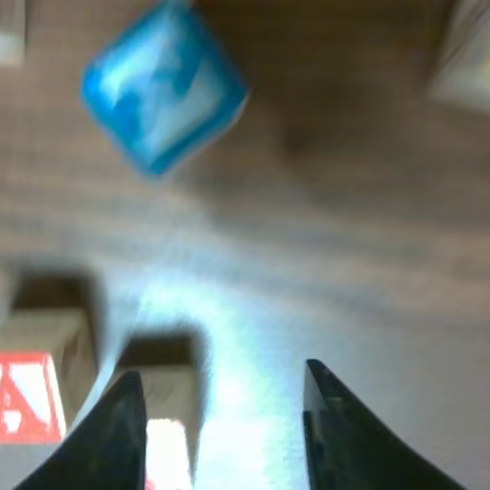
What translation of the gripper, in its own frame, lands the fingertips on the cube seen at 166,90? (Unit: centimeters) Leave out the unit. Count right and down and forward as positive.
[-1.1, -6.1, 3.6]
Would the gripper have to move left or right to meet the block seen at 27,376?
left
